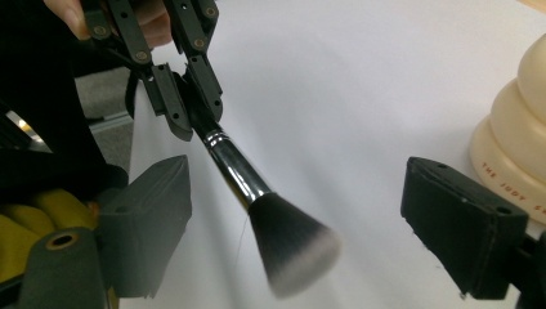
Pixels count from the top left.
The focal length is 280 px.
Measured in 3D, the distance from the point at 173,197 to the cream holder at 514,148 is 0.200 m.
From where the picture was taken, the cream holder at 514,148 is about 0.171 m away.
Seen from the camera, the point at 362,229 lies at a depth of 0.195 m.
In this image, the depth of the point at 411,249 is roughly 0.183 m.
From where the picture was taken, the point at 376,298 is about 0.168 m away.
